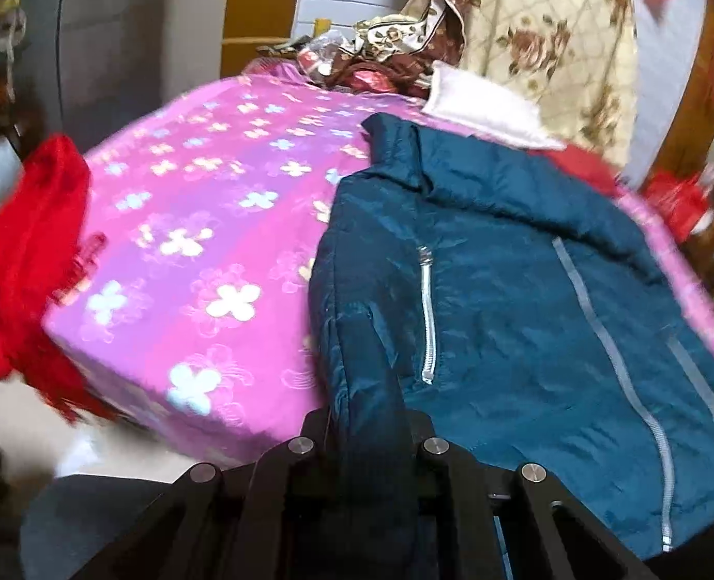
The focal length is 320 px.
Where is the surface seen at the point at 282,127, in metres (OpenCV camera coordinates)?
(-0.131, -0.285, 0.496)

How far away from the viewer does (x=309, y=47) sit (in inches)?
33.75

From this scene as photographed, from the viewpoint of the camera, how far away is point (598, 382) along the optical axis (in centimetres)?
17.1

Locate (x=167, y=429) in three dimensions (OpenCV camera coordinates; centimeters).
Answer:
(-15.0, 10.6, 20.0)

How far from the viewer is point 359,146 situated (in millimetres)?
474

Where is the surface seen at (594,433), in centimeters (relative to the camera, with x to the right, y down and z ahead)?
(14.7, 8.6, 14.1)

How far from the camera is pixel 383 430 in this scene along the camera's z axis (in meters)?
0.087

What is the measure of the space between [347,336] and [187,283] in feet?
0.524

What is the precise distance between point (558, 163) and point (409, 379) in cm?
85.7

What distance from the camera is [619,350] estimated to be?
0.193m

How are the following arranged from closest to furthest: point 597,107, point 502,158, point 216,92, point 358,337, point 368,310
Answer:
point 358,337 < point 368,310 < point 502,158 < point 216,92 < point 597,107

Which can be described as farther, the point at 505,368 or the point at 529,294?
the point at 529,294

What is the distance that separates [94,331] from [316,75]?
1.020 meters

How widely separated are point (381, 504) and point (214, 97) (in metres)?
0.770

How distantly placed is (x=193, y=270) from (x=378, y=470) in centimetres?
22.0

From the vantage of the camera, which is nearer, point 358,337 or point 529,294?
point 358,337

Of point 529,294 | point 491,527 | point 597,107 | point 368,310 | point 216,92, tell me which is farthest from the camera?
point 597,107

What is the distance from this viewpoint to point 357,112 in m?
0.636

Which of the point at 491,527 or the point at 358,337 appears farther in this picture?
the point at 358,337

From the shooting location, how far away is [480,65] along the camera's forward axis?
891mm

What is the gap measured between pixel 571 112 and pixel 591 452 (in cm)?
137.7

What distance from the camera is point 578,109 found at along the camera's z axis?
913mm

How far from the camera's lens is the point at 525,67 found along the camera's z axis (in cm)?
84.0
